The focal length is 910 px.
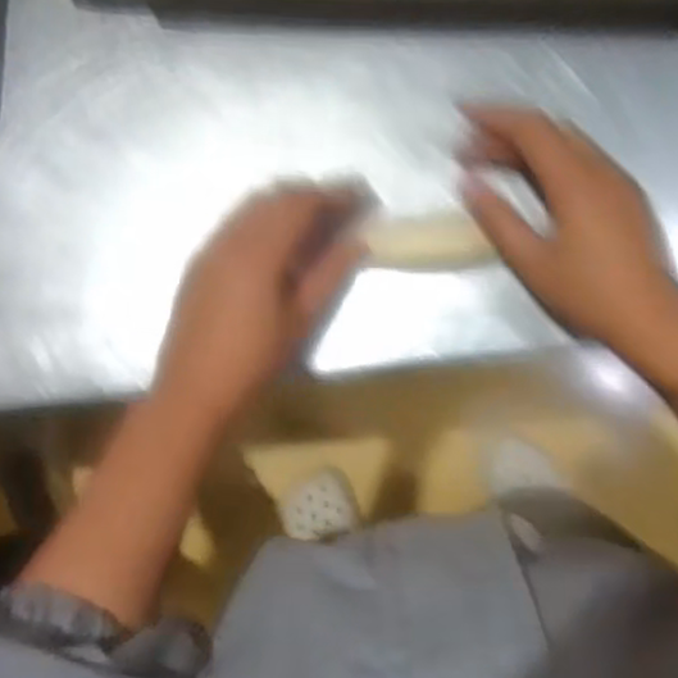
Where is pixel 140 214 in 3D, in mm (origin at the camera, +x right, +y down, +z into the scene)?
(-116, -73, 525)

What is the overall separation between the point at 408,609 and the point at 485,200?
0.247 metres

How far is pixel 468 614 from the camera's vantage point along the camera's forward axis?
0.260 metres

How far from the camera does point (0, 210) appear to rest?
1.738 feet

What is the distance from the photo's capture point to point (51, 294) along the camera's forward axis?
1.728 feet

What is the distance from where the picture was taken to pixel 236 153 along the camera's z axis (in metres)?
0.524

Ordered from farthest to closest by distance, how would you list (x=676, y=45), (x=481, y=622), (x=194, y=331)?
(x=676, y=45), (x=194, y=331), (x=481, y=622)

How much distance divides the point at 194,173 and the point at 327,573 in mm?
289

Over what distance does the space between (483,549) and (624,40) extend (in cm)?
33.5

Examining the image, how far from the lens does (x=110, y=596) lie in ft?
1.265

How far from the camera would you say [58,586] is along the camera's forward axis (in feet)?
1.252

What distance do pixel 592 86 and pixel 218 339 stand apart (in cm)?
25.8

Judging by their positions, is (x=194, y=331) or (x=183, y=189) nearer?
(x=194, y=331)

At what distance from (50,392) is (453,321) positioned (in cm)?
52.6

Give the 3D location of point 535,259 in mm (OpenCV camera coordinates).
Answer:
(98, -40, 455)

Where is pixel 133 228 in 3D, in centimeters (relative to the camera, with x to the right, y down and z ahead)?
(-11.9, -6.5, 52.5)

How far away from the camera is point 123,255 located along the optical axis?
52.5cm

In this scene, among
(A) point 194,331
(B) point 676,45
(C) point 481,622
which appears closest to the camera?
(C) point 481,622

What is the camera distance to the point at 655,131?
1.692 ft

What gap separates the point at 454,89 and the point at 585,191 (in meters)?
0.126

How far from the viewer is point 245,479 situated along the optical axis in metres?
1.275

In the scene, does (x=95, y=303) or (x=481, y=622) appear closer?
(x=481, y=622)

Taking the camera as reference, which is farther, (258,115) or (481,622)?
(258,115)
